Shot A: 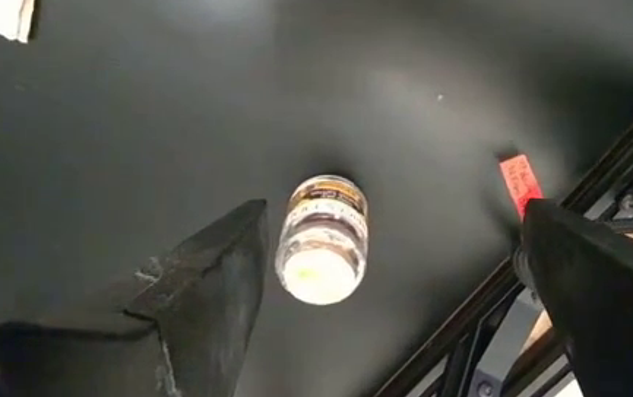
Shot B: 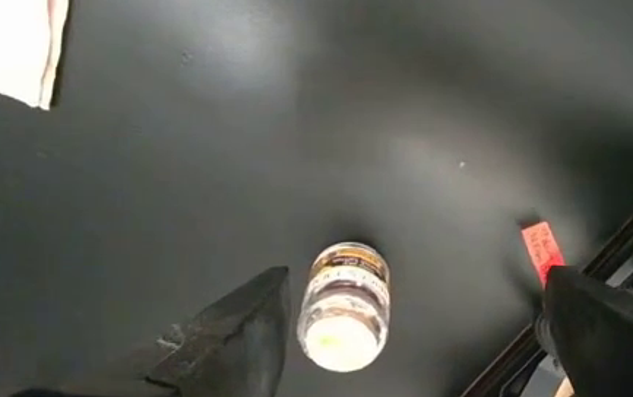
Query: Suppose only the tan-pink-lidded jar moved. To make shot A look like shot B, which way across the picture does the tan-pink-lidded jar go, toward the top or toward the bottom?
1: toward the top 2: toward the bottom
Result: 2
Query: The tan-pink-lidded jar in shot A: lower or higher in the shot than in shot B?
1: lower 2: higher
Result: 2
